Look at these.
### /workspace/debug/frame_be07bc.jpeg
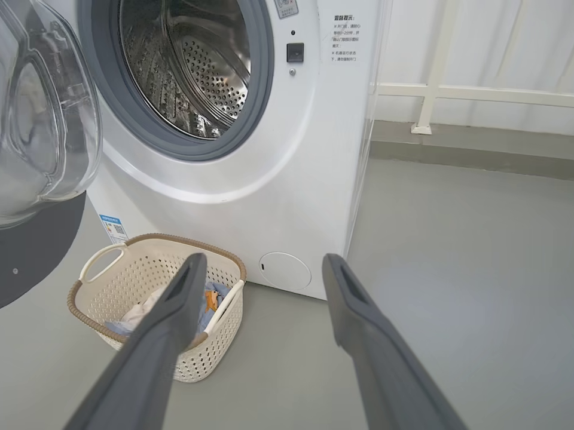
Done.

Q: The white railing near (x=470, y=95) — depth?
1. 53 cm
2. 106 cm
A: 2
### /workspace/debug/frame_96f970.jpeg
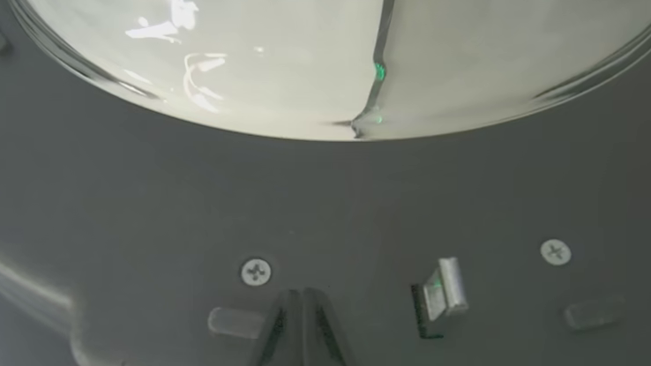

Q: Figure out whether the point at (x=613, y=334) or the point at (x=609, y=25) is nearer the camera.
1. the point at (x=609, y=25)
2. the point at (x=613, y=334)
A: 2
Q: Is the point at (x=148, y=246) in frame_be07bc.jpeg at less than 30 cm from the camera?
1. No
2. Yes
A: 1
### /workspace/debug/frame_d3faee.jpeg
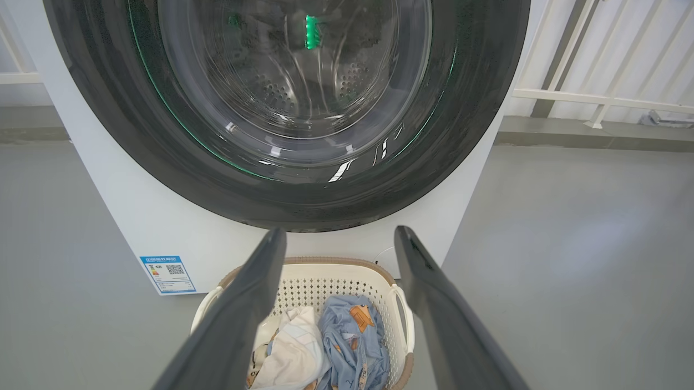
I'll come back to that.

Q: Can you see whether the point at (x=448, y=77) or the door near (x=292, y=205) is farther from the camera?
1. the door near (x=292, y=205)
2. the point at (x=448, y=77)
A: 1
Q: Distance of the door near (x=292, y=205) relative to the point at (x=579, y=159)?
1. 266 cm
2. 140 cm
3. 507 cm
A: 2
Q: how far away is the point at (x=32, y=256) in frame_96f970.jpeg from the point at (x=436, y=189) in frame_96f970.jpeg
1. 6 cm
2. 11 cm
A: 2
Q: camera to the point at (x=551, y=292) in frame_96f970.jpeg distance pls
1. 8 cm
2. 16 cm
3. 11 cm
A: 3
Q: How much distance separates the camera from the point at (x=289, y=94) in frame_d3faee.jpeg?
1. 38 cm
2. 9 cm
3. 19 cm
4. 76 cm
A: 1
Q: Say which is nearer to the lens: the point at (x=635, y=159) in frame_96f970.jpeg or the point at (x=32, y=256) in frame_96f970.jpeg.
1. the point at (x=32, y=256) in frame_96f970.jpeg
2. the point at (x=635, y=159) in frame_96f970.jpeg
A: 1
